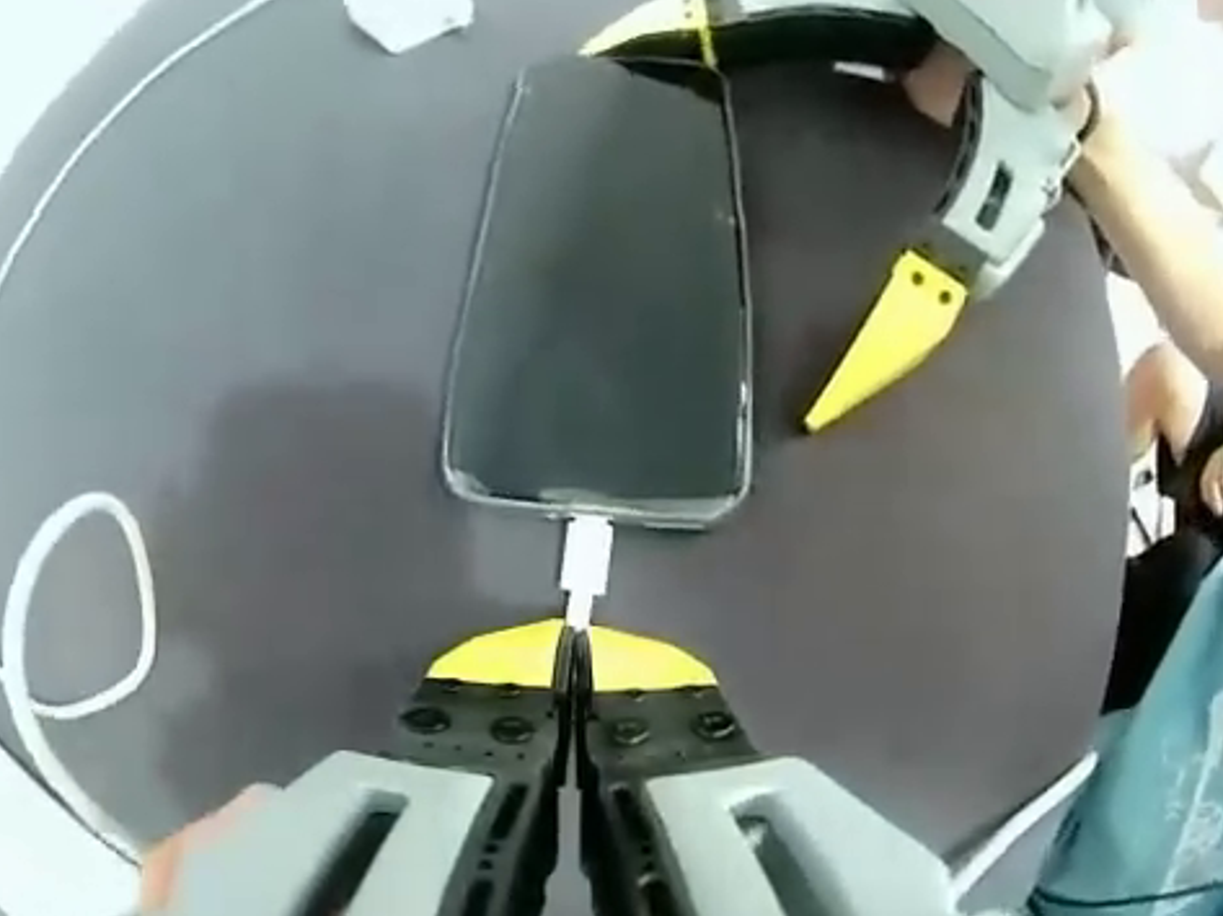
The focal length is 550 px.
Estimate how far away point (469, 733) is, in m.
0.064
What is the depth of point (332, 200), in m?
0.173
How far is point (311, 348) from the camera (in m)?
0.151
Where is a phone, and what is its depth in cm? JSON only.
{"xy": [598, 384], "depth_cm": 13.6}
